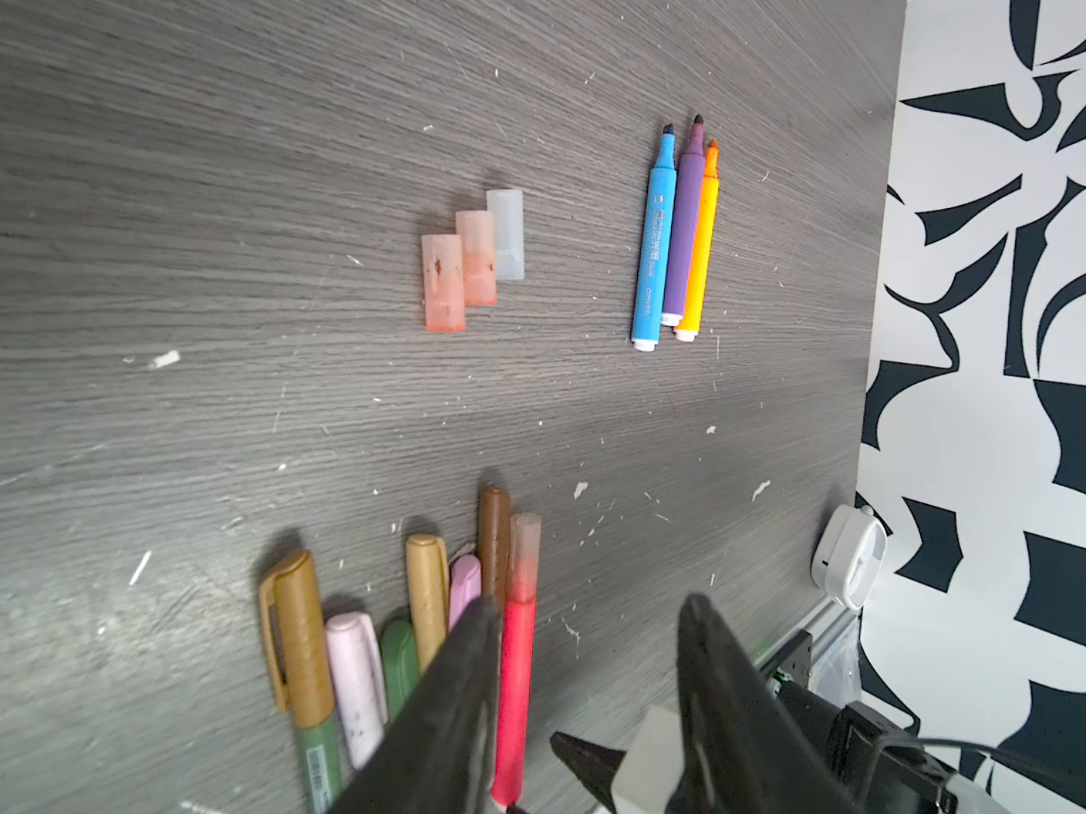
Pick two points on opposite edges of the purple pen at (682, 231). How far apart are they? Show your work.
Physical size ≈ 12.4 cm
Opposite edges: (671, 326), (697, 115)
Size in the image = √((697 − 671)² + (326 − 115)²) = 213 px
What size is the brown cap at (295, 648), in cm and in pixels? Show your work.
Physical size ≈ 5.8 cm
Opposite edges: (282, 559), (308, 728)
Size in the image = √((308 − 282)² + (728 − 559)²) = 171 px
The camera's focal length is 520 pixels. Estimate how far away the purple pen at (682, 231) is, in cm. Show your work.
Depth = focal length × physical size / size in the image = 520 × 12.4 / 213 = 30.3 cm
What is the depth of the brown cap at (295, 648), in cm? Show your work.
Depth = focal length × physical size / size in the image = 520 × 5.8 / 171 = 17.6 cm
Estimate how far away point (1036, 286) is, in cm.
59.7
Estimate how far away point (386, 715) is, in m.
0.202
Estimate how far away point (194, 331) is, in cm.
15.5
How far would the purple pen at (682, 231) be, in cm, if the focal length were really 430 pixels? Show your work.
Depth = focal length × physical size / size in the image = 430 × 12.4 / 213 = 25.0 cm
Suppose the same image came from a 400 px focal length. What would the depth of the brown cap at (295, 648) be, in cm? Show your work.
Depth = focal length × physical size / size in the image = 400 × 5.8 / 171 = 13.6 cm
